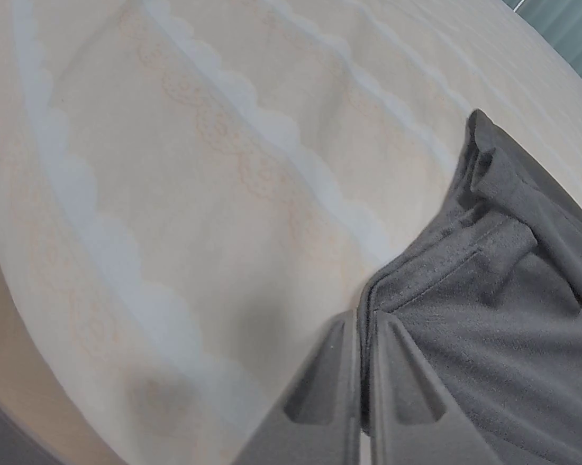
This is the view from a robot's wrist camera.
Q1. How far back from the lens is the spot at (134, 74)?
a. 5.8 centimetres
b. 11.0 centimetres
A1. b

Q2. Not the pixel distance, the real one: how far is the spot at (196, 49) from the spot at (397, 278)?
a. 27.9 centimetres
b. 4.0 centimetres
c. 14.6 centimetres
d. 7.6 centimetres
A2. c

Q3. If I'm looking through this camera, how far away is the spot at (404, 244)?
a. 11.2 centimetres
b. 2.7 centimetres
c. 1.3 centimetres
d. 5.5 centimetres
A3. a

Q4. Depth to the spot at (397, 278), please.
a. 24.5 centimetres
b. 37.6 centimetres
c. 15.9 centimetres
d. 10.4 centimetres
A4. d

Q5. How far away from the viewer does the spot at (485, 268) sit?
a. 11.3 centimetres
b. 18.3 centimetres
A5. a

